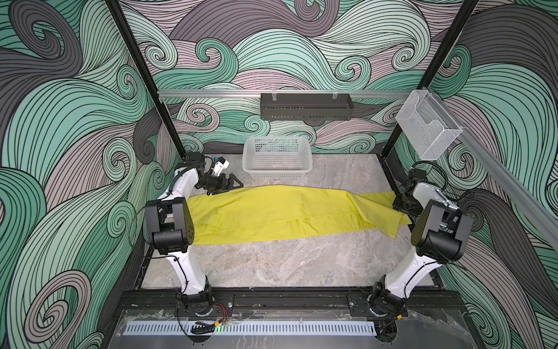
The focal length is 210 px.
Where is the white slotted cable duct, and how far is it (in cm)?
(132, 328), 71.1 cm
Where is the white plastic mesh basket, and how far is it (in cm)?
(265, 158), 121.4 cm
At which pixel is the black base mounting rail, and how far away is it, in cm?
(131, 302), 75.7 cm
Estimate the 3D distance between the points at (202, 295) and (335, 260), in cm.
51.4
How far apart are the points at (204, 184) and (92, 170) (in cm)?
33.4
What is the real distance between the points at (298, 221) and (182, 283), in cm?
51.7
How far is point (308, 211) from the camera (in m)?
0.998
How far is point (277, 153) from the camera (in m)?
1.234
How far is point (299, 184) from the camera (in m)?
1.098
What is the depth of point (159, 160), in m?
1.035
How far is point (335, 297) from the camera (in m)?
0.776
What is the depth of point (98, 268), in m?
0.670
